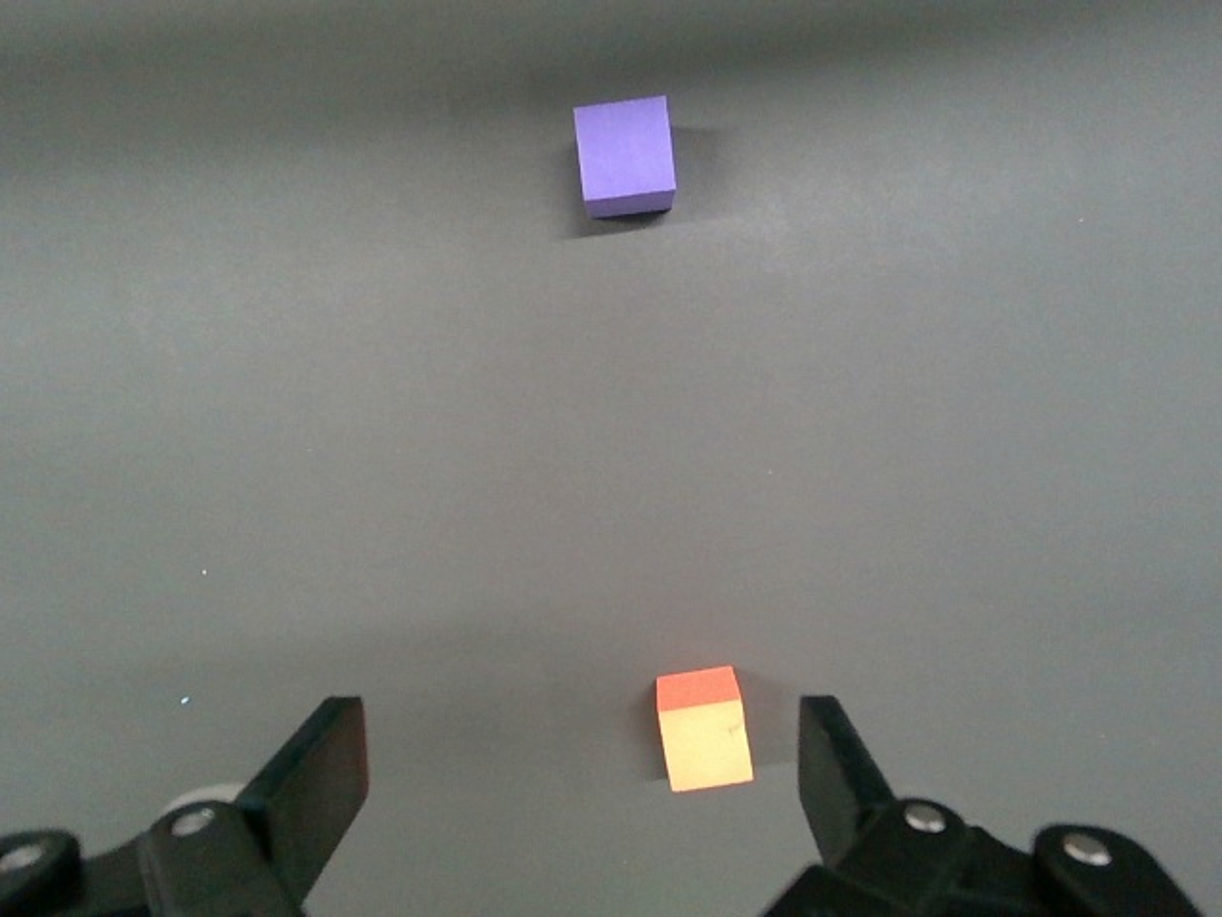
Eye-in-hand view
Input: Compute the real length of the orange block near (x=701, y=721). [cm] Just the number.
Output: 8.4
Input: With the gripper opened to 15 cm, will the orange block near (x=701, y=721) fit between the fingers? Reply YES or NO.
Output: YES.
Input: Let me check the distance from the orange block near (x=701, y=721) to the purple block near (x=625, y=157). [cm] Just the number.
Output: 39.2
